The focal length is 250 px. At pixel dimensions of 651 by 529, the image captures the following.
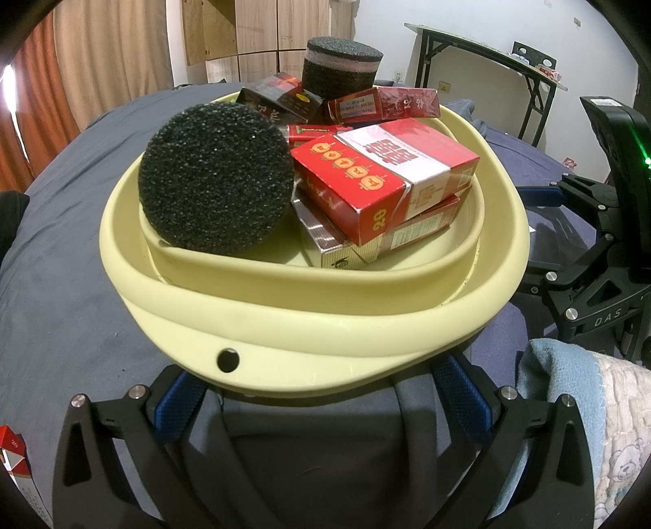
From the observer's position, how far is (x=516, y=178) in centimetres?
21.1

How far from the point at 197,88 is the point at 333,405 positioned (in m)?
0.515

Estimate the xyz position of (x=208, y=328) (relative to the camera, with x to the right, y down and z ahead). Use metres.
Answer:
(-0.032, 0.017, 0.065)

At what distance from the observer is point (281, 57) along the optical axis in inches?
46.42

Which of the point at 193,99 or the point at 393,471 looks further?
the point at 193,99

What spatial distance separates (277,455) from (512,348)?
0.133 meters

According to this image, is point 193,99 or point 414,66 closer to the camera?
point 193,99

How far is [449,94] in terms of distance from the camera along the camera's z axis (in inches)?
52.10

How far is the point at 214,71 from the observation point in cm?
132.0

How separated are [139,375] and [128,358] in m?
0.013

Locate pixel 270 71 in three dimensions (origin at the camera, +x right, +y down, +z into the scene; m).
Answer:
(-0.339, -1.351, 1.278)

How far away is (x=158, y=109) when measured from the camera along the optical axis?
0.275m

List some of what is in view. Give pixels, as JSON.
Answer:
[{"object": "yellow basin", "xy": [309, 322]}]

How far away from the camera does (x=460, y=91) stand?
1263 mm

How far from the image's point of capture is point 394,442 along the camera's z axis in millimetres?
81

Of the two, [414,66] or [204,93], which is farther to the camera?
[414,66]

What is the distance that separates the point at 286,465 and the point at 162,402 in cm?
5.3

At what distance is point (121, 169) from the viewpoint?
18.9cm
